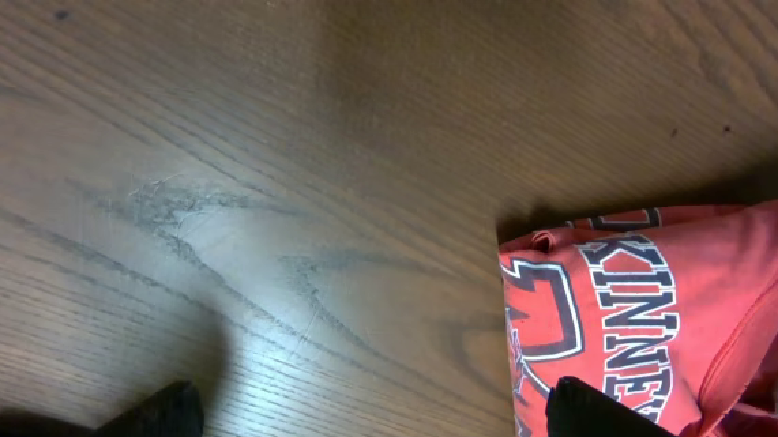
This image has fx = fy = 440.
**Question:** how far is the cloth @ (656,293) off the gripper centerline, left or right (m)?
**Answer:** 0.151m right

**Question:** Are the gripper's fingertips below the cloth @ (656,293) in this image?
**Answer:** yes

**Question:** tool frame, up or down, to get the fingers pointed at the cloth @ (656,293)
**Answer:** down

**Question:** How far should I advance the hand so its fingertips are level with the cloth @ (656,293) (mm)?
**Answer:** about 131mm

